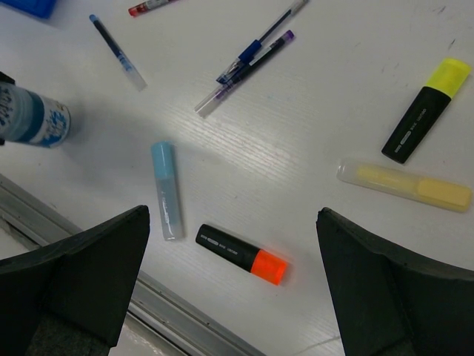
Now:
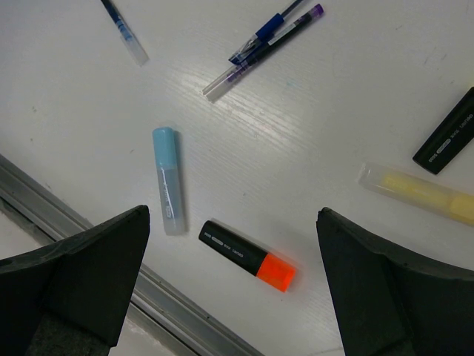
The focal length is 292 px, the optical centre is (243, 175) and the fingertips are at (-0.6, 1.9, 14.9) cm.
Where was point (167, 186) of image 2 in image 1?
[164, 194]
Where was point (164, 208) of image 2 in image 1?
[163, 215]
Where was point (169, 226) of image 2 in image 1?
[168, 231]
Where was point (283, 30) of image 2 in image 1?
[261, 53]
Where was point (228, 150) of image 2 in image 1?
[219, 159]
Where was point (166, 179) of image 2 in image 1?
[164, 188]
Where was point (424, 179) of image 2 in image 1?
[392, 168]
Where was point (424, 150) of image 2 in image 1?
[390, 143]
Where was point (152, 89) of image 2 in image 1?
[150, 110]
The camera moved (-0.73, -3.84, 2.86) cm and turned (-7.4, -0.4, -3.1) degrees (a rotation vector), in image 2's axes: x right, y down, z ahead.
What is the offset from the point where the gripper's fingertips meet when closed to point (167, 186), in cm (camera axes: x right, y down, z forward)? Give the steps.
In image 1: (164, 194)
Lens distortion: small
With the camera's turn undone = (164, 194) rotated by (7.4, 0.4, 3.1) degrees = (166, 152)
Parallax in y = 152 - 186 = -34 px
Pixels from centre = 152 - 175 = -23 px
Depth = (focal length * move down - pixels from centre * move ahead) / parallax = (292 * (-3.84) - (-23) * 2.86) / (-34) = (-1121.28 - (-65.78)) / (-34) = -1055.5 / (-34) = 31.0 cm
Right of the camera = (x - centre x) * depth / focal length = (167 - 243) * 31.0 / 292 = -8.1 cm
Down from the camera = (y - centre y) * depth / focal length = (186 - 175) * 31.0 / 292 = 1.2 cm
From the fingertips = (right, down, depth) - fingertips = (-8.1, 1.2, 31.0) - (-0.6, 1.9, 14.9) = (-7.5, -0.7, 16.1) cm
Between the fingers? no
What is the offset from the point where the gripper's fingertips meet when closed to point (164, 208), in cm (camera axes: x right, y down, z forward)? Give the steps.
In image 1: (163, 215)
Lens distortion: small
With the camera's turn undone = (163, 215) rotated by (7.4, 0.4, 3.1) degrees = (165, 173)
Parallax in y = 173 - 208 = -35 px
Pixels from centre = 173 - 175 = -2 px
Depth = (focal length * move down - pixels from centre * move ahead) / parallax = (292 * (-3.84) - (-2) * 2.86) / (-35) = (-1121.28 - (-5.72)) / (-35) = -1115.56 / (-35) = 31.9 cm
Right of the camera = (x - centre x) * depth / focal length = (164 - 243) * 31.9 / 292 = -8.6 cm
Down from the camera = (y - centre y) * depth / focal length = (208 - 175) * 31.9 / 292 = 3.6 cm
From the fingertips = (right, down, depth) - fingertips = (-8.6, 3.6, 31.9) - (-0.6, 1.9, 14.9) = (-8.0, 1.7, 17.0) cm
Between the fingers? no
